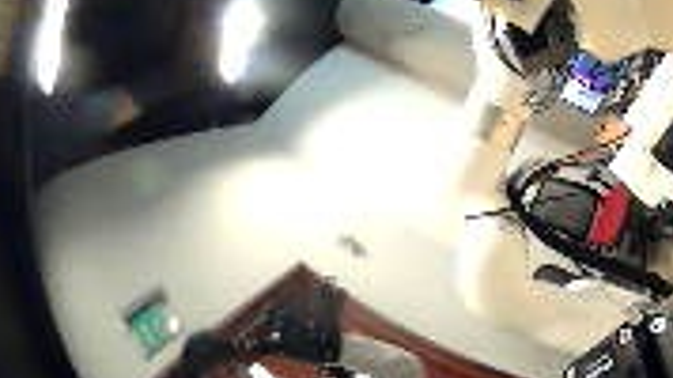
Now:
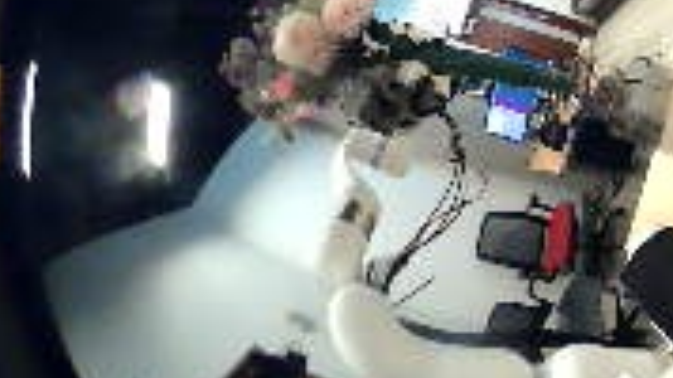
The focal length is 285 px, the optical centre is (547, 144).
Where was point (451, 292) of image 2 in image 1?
hidden
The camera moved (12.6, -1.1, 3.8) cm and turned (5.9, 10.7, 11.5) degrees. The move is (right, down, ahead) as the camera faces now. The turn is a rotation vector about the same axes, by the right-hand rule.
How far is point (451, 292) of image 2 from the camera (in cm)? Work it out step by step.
Match in image 1: hidden, so can't triangulate
Estimated depth ~ 188.3 cm
